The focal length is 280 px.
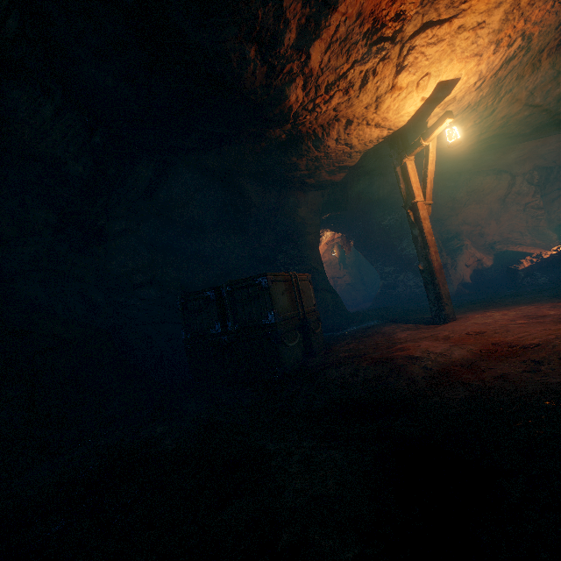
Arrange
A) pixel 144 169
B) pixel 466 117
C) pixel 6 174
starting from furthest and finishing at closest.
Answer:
pixel 466 117, pixel 144 169, pixel 6 174

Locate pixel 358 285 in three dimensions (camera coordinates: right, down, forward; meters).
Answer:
(5.82, 0.36, 21.03)

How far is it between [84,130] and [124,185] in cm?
147

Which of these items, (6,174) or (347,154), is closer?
(6,174)

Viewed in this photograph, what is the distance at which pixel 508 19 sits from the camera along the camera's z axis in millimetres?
4750

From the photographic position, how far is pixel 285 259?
1027 cm

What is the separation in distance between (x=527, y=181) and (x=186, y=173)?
15009mm

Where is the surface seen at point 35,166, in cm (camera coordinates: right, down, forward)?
(-408, -191, 468)

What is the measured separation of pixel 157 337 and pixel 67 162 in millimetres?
4162

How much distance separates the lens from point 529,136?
26.7ft

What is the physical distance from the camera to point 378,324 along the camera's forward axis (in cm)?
826

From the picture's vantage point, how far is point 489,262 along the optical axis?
522 inches

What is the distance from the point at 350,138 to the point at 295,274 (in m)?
3.58

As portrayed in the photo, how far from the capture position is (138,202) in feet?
22.7

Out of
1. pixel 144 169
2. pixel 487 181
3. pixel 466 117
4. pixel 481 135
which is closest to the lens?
pixel 144 169

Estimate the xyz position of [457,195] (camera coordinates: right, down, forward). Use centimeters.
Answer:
(795, -381, 1263)

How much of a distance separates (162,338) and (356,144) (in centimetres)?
692

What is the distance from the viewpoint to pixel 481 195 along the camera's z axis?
519 inches

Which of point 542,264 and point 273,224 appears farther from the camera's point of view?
point 542,264

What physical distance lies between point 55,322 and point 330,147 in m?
6.52

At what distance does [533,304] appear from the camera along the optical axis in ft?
21.1

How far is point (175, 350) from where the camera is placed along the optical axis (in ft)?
24.1

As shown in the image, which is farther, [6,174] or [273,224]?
[273,224]
